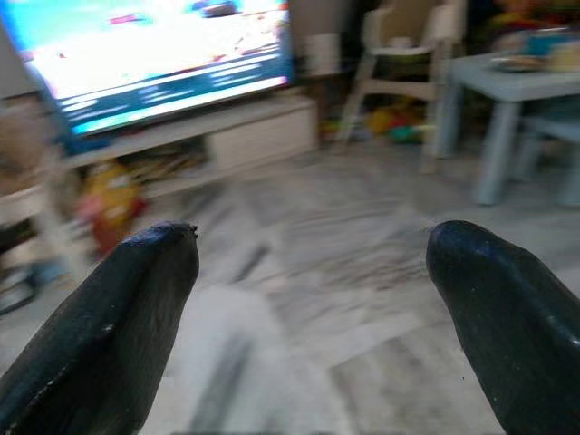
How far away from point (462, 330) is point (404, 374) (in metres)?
0.954

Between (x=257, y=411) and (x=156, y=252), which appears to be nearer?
(x=156, y=252)

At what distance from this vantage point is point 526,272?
69 mm

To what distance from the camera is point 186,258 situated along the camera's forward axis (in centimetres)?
9.5

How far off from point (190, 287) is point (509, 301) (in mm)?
76

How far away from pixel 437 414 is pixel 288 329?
1.429ft

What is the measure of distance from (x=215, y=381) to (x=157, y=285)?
1.012m

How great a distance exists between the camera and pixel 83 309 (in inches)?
2.42

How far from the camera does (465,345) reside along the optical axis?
0.086 metres

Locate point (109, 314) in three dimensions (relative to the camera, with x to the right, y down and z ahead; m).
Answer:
(-0.030, 0.016, 0.061)

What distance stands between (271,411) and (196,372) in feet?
0.796

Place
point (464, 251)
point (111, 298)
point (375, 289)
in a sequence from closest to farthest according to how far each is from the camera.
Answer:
1. point (111, 298)
2. point (464, 251)
3. point (375, 289)

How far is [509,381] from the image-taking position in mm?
71

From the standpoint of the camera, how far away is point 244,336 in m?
1.080

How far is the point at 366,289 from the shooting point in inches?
46.20

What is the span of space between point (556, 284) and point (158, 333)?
0.255 ft

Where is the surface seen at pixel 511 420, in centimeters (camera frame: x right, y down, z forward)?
(4.2, 3.9, 7.1)

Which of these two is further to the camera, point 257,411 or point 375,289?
point 375,289

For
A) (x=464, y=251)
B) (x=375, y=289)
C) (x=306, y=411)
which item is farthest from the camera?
(x=375, y=289)

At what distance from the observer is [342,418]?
871 millimetres

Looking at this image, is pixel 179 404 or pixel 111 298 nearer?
pixel 111 298

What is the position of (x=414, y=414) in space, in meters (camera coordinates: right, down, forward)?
(0.286, 0.461, 0.859)

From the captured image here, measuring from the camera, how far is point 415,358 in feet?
3.157
